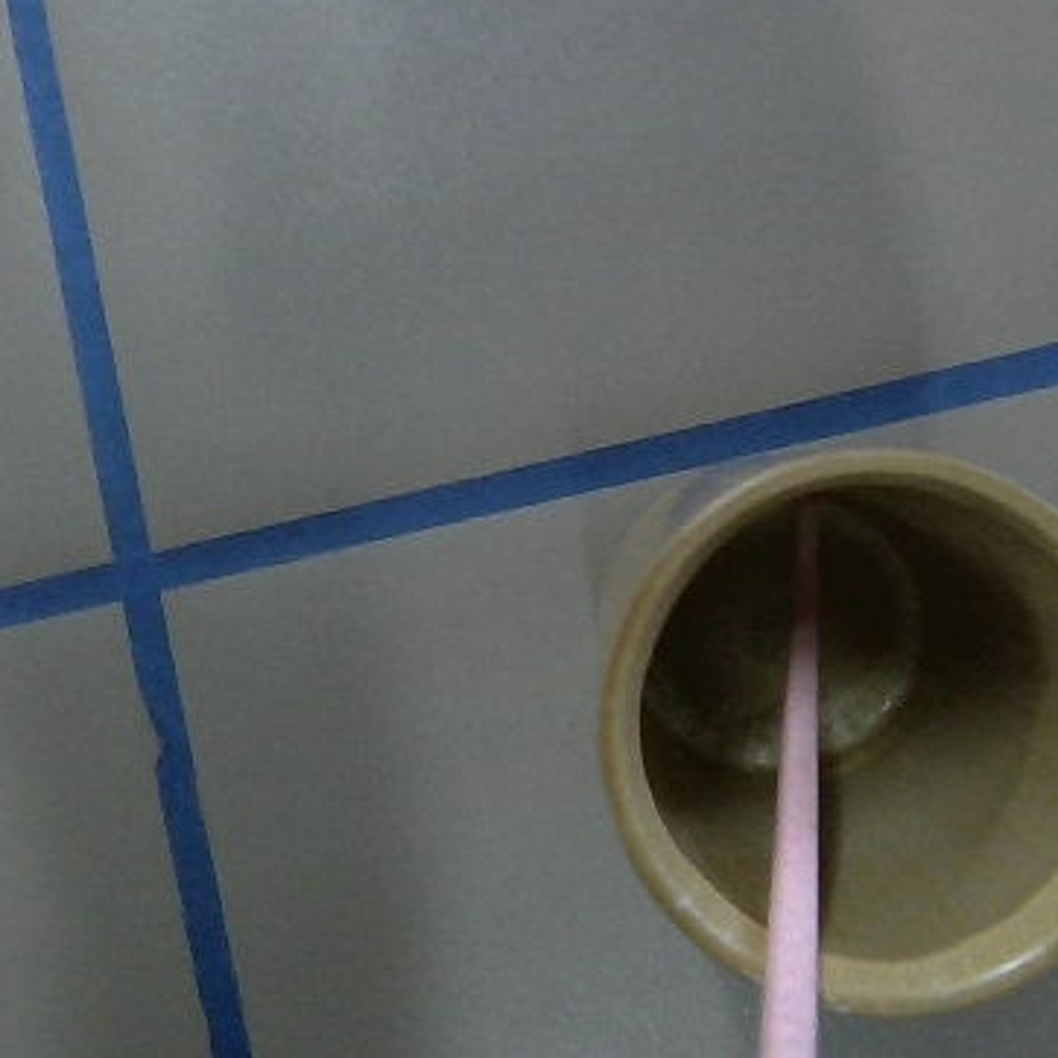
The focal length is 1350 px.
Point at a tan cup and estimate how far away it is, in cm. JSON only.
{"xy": [1012, 787], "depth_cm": 22.9}
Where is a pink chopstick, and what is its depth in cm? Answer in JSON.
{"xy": [802, 831], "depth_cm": 21.2}
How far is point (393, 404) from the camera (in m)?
0.34
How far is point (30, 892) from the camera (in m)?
0.33
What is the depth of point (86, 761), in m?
0.34
